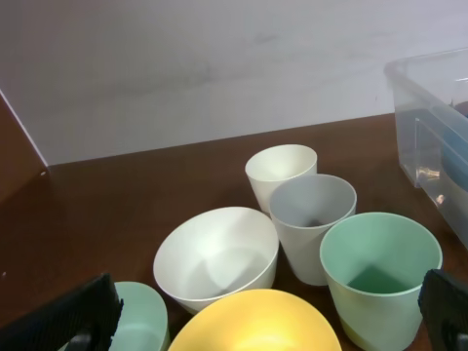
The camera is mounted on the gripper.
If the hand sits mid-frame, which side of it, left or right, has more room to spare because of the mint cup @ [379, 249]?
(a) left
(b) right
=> a
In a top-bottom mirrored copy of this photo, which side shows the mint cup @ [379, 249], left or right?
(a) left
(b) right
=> b
